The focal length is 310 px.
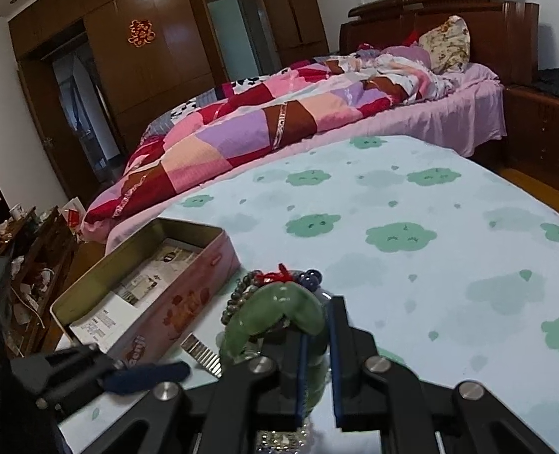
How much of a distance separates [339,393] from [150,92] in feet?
11.449

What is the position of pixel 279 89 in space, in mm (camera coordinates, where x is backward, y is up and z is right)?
(-1287, 624, -14)

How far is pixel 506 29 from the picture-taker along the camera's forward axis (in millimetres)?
972

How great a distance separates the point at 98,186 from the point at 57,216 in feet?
6.578

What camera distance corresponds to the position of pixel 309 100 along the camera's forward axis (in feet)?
3.697

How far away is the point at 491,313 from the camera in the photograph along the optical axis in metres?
0.175

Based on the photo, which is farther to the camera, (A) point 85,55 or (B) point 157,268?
(A) point 85,55

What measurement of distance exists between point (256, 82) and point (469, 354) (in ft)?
7.597

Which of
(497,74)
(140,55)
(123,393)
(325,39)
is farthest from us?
(325,39)

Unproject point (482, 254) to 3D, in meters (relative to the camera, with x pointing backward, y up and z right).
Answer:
(-0.221, -0.024, 0.175)

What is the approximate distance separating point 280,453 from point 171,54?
3478 mm

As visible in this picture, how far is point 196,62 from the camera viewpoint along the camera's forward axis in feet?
9.489

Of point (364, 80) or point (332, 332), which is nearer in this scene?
point (332, 332)

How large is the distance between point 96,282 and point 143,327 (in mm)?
147

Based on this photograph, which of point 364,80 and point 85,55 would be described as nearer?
point 364,80

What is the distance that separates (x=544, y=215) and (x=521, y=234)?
0.156ft

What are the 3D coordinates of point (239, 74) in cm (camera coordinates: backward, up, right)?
(-370.1, 202.4, -58.2)

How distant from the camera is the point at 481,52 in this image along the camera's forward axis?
119.2 centimetres

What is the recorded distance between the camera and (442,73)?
128.3 cm

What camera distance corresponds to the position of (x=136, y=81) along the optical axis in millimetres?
2763

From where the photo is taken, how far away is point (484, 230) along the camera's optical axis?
24.2 cm

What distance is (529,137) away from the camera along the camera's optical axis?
41.37 inches

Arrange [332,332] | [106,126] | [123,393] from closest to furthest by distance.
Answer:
[332,332]
[123,393]
[106,126]
